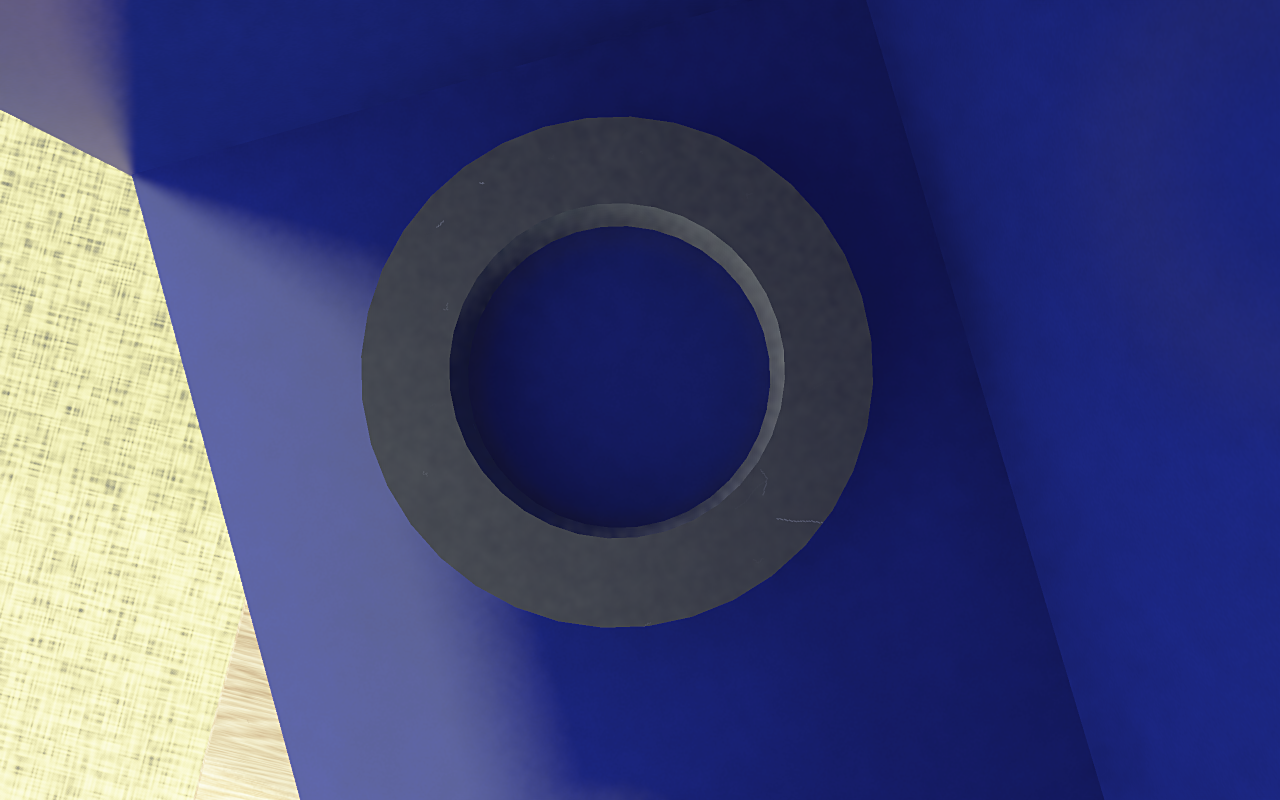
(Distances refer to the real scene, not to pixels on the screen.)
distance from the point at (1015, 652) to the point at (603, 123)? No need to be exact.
16 cm
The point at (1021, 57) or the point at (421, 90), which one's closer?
The point at (1021, 57)
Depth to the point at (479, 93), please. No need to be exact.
24 cm
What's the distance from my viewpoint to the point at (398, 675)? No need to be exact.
24 cm
